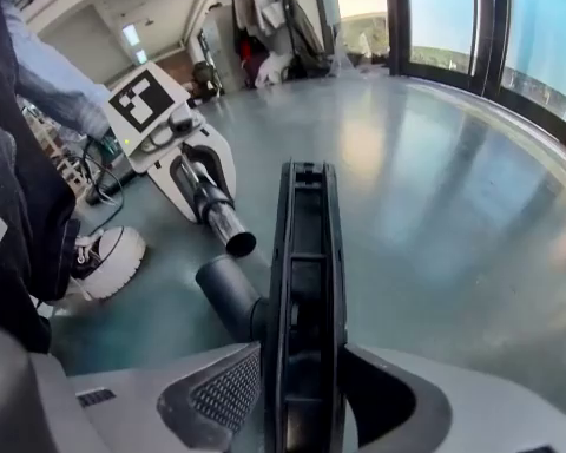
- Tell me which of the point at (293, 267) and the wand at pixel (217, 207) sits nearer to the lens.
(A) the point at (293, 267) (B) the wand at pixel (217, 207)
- A
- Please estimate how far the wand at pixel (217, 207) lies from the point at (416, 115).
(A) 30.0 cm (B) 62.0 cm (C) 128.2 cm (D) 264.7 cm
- B
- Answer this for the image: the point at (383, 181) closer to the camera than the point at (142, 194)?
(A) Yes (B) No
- A
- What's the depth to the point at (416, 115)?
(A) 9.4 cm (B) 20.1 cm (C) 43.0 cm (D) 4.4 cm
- C
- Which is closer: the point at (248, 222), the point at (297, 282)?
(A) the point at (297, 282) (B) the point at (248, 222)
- A
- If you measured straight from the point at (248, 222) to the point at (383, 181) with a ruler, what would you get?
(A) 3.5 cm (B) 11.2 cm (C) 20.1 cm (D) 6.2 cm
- C
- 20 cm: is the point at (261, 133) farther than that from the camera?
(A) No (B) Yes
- B
